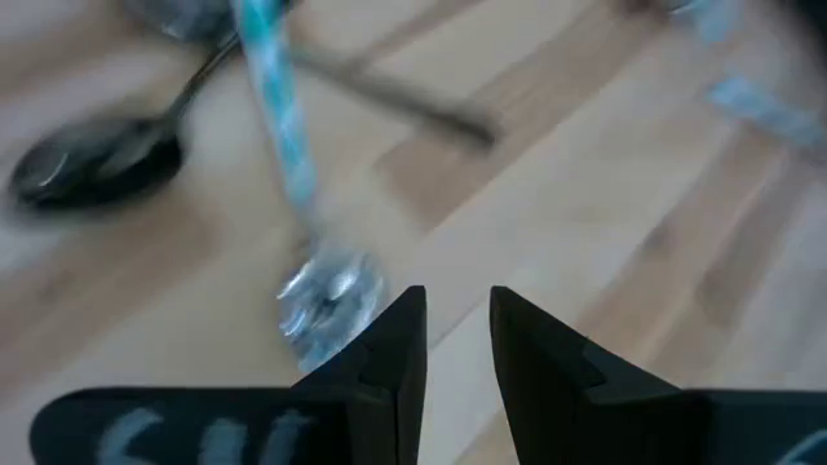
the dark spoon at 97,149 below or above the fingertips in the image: above
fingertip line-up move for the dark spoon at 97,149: left 5.6 inches, up 1.2 inches
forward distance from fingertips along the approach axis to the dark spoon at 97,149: 2.9 inches
